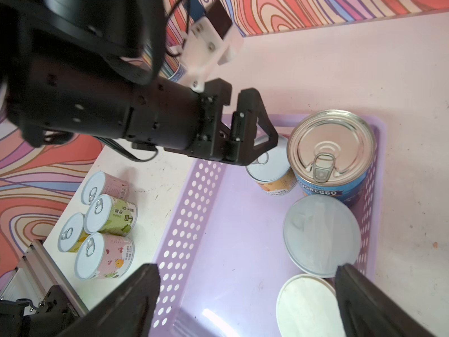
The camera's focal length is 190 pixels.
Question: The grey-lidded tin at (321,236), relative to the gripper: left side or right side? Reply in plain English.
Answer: To center on the grey-lidded tin at (321,236), the arm must translate right.

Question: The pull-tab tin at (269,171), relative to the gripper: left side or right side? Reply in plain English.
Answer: To center on the pull-tab tin at (269,171), the arm must translate right.

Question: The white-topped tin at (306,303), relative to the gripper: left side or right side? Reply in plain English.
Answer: To center on the white-topped tin at (306,303), the arm must translate right.

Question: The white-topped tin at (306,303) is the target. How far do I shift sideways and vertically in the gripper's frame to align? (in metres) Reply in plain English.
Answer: The sideways and vertical offset from the gripper's axis to the white-topped tin at (306,303) is 0.055 m right and 0.109 m down.

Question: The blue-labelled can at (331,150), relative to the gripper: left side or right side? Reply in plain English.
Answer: To center on the blue-labelled can at (331,150), the arm must translate right.

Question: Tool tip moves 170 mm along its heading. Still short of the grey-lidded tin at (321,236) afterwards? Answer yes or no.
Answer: No

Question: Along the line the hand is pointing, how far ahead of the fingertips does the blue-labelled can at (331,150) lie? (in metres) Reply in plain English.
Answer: The forward offset of the blue-labelled can at (331,150) from the gripper's fingertips along the approach axis is 0.126 m.

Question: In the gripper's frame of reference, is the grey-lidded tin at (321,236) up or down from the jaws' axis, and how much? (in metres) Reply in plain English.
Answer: The up/down move of the end effector in its own frame that lines it up with the grey-lidded tin at (321,236) is 0.057 m down.

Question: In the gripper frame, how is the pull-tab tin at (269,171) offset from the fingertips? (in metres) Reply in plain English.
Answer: Using the gripper's own axes, the move from the fingertips to the pull-tab tin at (269,171) is 0.026 m right, 0.039 m down and 0.179 m forward.

